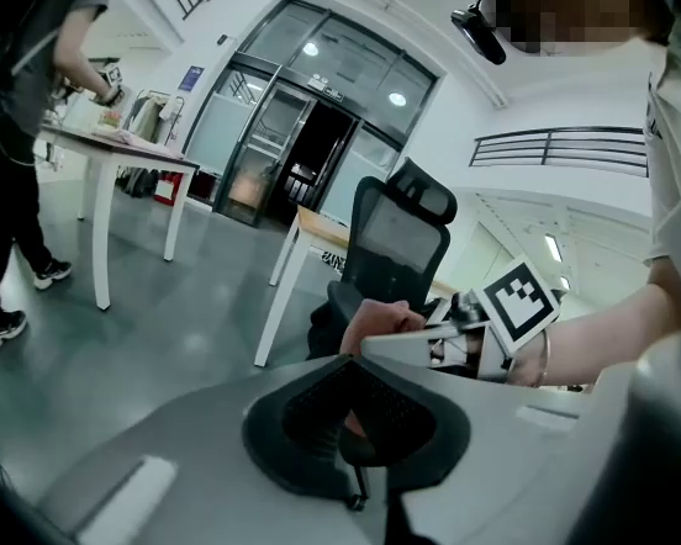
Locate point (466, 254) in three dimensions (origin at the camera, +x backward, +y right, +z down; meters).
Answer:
(-3.943, 3.046, -0.422)

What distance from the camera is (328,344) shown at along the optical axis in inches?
15.49

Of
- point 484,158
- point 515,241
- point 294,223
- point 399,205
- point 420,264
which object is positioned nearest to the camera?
point 399,205

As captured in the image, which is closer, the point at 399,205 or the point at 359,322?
the point at 359,322

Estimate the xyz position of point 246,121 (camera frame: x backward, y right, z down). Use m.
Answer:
(-2.274, -1.511, -2.345)

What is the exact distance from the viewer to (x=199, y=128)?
6.948ft

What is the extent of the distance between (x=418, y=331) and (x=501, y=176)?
3.465 metres

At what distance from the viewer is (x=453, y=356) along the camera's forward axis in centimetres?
13.9

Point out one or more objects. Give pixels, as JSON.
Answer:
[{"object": "person", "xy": [19, 138]}, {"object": "white table", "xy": [111, 151]}]

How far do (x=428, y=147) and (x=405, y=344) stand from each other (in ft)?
12.506

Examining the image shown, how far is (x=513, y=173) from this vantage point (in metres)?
1.918

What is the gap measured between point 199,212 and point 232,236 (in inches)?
33.93

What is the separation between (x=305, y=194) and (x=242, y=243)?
4.861 feet

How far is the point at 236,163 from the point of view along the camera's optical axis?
2508 millimetres

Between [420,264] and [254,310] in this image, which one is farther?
[254,310]

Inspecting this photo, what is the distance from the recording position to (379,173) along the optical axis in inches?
121.33

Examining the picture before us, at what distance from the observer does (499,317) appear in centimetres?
11.7

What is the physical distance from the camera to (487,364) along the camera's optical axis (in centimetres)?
11.6
